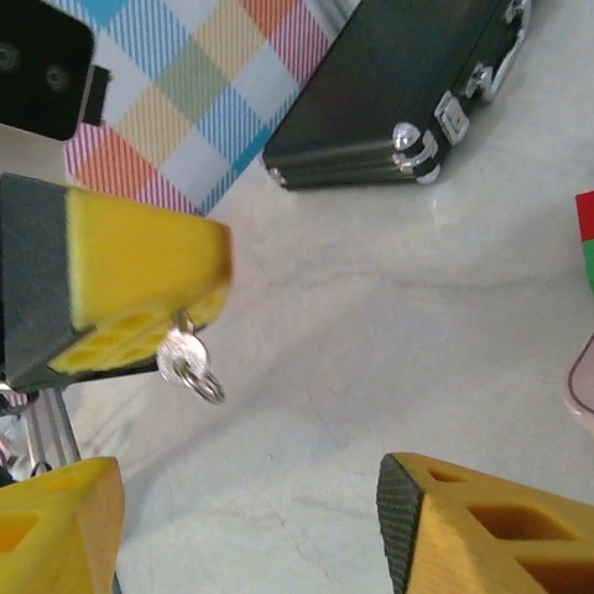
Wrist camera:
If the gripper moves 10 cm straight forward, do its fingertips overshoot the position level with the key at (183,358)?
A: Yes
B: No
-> A
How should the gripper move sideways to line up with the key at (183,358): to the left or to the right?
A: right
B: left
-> B
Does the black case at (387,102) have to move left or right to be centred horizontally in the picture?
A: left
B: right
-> A
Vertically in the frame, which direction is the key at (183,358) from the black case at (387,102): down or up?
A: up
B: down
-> B
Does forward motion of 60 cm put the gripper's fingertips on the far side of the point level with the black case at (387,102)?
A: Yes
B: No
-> A
